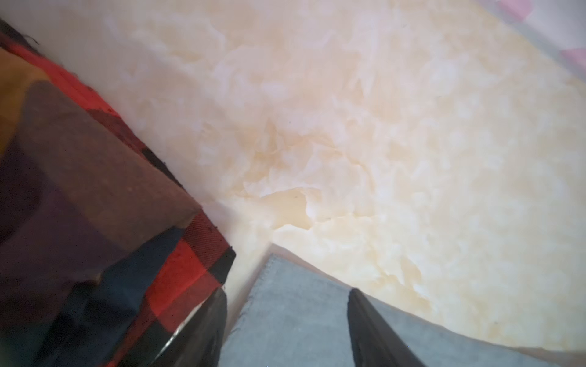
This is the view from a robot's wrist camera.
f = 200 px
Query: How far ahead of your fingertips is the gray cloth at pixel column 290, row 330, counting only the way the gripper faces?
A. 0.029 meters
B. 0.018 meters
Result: A
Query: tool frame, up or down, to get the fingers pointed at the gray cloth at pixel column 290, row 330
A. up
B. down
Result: B
